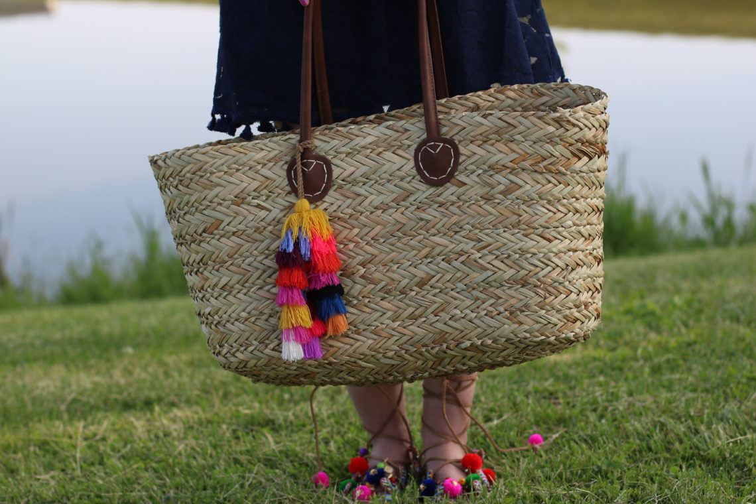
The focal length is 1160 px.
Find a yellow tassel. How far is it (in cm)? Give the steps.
Pixel: (307, 221)
Opposite edges: (286, 218), (329, 223)
Size in pixels = sqrt((329 - 286)**2 + (223 - 218)**2) = 43 px
Actual size ~ 5.0 cm
Distance = focal length * actual size / size in pixels = 1160 * 5.0 / 43 = 134.9 cm
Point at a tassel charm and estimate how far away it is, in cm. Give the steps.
Pixel: (308, 281)
Opposite edges: (306, 145), (309, 358)
Size in pixels = sqrt((309 - 306)**2 + (358 - 145)**2) = 213 px
Actual size ~ 24.1 cm
Distance = focal length * actual size / size in pixels = 1160 * 24.1 / 213 = 131.2 cm
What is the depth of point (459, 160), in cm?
130.6
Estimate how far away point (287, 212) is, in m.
1.33
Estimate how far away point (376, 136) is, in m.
1.31
